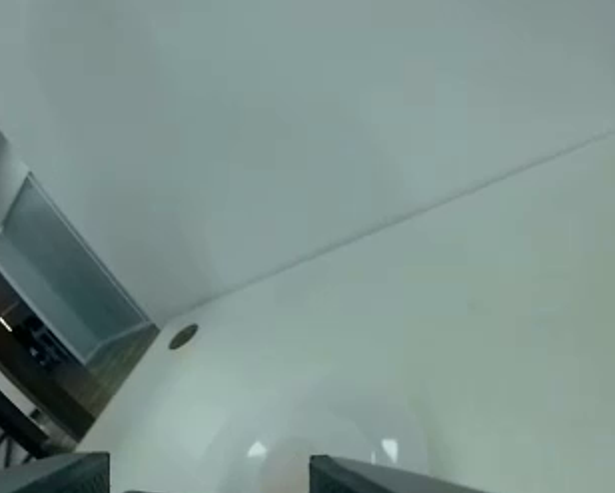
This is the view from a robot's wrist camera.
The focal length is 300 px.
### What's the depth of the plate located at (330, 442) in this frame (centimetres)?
17.2 cm

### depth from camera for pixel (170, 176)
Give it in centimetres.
43.5 cm

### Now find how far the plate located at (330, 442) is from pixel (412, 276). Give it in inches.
7.4 in

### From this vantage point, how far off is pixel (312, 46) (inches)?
14.1 in

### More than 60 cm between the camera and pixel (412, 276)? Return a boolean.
False

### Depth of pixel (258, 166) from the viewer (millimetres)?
423 mm

